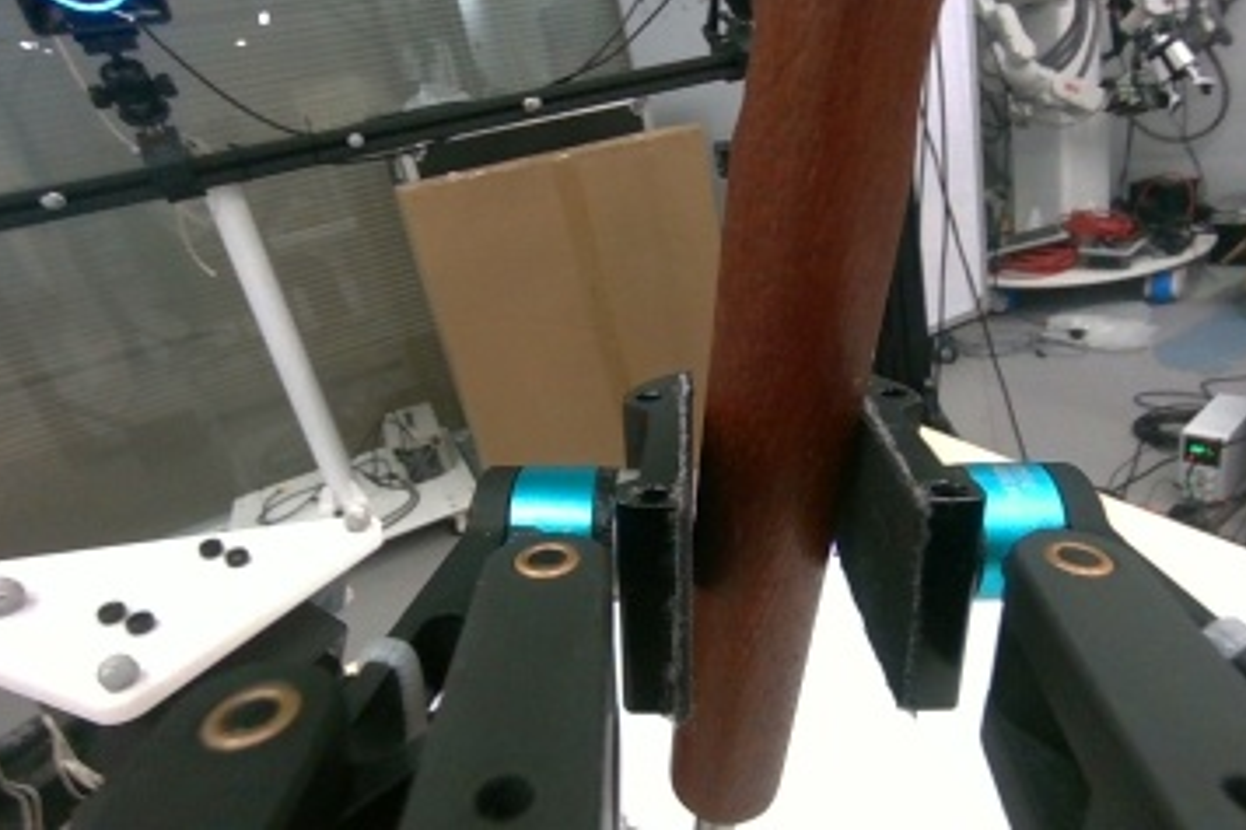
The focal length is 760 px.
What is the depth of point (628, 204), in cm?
192.0
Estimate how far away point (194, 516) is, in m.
2.480
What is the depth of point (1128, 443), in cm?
193.5
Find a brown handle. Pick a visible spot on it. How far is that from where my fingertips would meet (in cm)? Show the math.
Where the fingertips would meet: pixel (745, 453), depth ≈ 11.2 cm
Brown handle: pixel (827, 124), depth ≈ 7.6 cm
Forward = object depth - fingertip depth = 7.6 - 11.2 = -3.6 cm
Right of the fingertips ≈ 0.5 cm
Down from the fingertips ≈ -3.5 cm
Distance = √(forward² + right² + down²) = √((-3.6)² + 0.5² + (-3.5)²) = 5.0 cm
